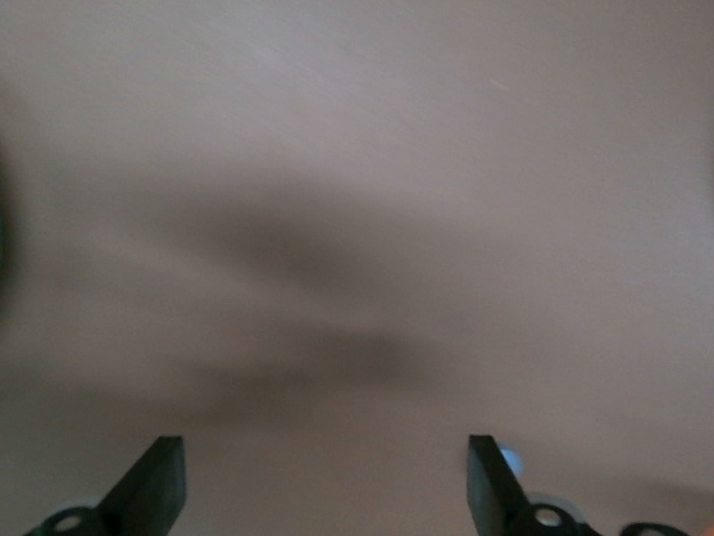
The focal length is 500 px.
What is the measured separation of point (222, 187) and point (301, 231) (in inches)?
1.70

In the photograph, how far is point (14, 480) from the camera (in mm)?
260

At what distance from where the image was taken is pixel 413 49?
0.752 ft

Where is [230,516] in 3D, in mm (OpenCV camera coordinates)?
(-72, 140, 281)

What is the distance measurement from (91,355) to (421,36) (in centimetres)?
22.3

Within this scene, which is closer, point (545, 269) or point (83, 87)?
point (83, 87)

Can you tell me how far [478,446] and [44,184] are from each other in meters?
0.216

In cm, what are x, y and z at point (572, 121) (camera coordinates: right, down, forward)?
(10.8, -7.4, 24.6)

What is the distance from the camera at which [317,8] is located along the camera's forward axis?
220 millimetres

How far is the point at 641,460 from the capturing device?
304 mm

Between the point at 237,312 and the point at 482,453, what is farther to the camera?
the point at 237,312

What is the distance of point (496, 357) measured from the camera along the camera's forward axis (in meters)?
0.275

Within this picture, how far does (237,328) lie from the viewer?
10.00 inches

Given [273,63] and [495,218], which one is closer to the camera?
[273,63]

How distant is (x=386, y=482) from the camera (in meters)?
0.287

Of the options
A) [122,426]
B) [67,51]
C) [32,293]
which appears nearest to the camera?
[67,51]

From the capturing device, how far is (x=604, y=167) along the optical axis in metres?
0.254

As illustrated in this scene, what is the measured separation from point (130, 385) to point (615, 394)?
271mm

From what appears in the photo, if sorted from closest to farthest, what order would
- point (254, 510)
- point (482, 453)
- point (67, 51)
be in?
point (482, 453) → point (67, 51) → point (254, 510)

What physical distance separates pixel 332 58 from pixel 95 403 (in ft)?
0.685

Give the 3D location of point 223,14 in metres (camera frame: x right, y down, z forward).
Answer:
(-0.059, -0.112, 0.217)

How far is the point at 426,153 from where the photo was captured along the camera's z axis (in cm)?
24.2
